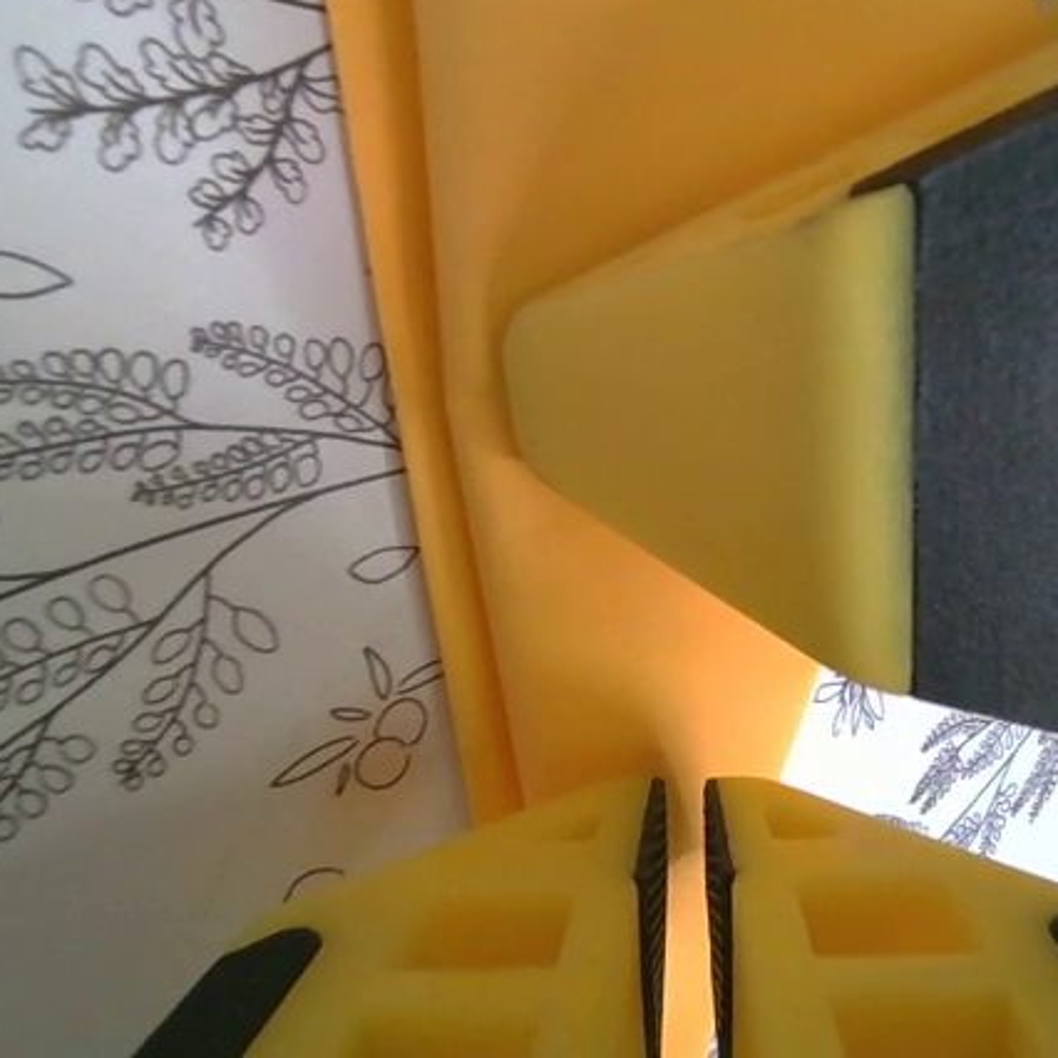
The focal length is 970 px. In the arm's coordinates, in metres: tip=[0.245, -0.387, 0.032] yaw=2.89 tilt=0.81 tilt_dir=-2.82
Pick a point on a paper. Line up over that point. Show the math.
Paper: pixel (612, 90)
Where the gripper would land: (631, 791)
Gap right in the image ~ -0.006 m
Gap up in the image ~ 0.069 m
Image right, in the arm's axes = (cos(yaw), sin(yaw)) = (cos(2.89), sin(2.89)) = (-0.969, 0.249)
Image up, in the arm's axes = (-sin(yaw), cos(yaw)) = (-0.249, -0.969)
Move = gap right * image right + gap up * image up = -0.006 * (-0.969, 0.249) + 0.069 * (-0.249, -0.969) = (-0.011, -0.068) m
New position = tip + move = (0.245, -0.387) + (-0.011, -0.068) = (0.234, -0.455) m
Distance to move = sqrt((-0.011)**2 + (-0.068)**2) = 0.069 m
Lined up before moving (within 0.02 m)? 0.069 >= 0.02, so no
